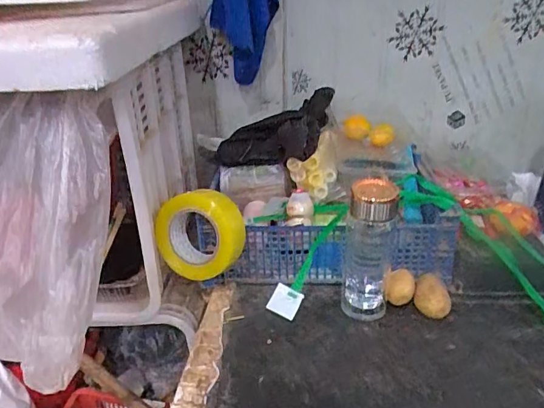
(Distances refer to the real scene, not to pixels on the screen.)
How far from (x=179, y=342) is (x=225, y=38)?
593mm

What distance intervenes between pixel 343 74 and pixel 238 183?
0.960 feet

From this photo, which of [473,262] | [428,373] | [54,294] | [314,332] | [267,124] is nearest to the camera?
[54,294]

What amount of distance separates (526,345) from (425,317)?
125mm

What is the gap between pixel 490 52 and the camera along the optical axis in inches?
32.01

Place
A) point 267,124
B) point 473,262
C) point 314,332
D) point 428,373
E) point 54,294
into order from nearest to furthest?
point 54,294, point 428,373, point 314,332, point 473,262, point 267,124

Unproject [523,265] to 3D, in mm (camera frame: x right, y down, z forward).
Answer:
(372, 90, 688)

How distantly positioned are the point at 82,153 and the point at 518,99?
2.508 feet

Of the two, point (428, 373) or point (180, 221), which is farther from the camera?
point (180, 221)

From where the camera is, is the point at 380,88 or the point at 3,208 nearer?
the point at 3,208

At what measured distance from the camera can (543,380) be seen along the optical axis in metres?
0.542

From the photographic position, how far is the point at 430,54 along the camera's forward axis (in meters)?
0.820

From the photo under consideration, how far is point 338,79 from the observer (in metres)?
0.866

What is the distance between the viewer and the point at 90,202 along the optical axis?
0.517 m

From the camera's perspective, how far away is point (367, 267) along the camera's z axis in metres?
0.683

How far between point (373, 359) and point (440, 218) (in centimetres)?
22.1

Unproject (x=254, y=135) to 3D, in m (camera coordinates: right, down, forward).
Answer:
(-0.029, -0.112, 0.757)

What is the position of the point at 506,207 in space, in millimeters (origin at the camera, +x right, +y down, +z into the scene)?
(360, 5, 715)

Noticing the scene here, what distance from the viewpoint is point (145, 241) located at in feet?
2.339

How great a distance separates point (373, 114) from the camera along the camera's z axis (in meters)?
0.853

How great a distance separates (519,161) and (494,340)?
44.8 cm

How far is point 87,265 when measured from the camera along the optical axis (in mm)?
507

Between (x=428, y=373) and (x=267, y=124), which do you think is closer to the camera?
(x=428, y=373)
